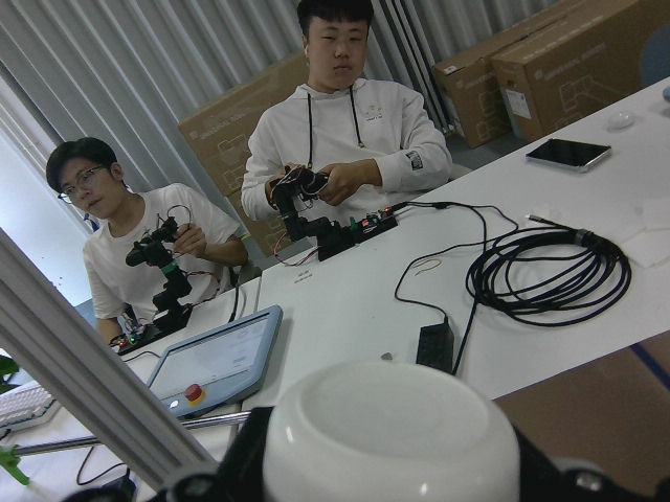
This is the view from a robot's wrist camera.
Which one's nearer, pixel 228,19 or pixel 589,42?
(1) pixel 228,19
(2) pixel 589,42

2

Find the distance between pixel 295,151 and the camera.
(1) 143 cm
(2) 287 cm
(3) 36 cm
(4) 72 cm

1

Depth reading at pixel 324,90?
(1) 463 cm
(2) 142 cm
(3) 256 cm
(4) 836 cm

2

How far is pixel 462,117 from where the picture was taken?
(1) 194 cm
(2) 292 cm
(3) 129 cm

2

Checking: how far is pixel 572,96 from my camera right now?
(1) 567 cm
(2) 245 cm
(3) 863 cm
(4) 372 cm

2

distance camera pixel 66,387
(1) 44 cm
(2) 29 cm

1

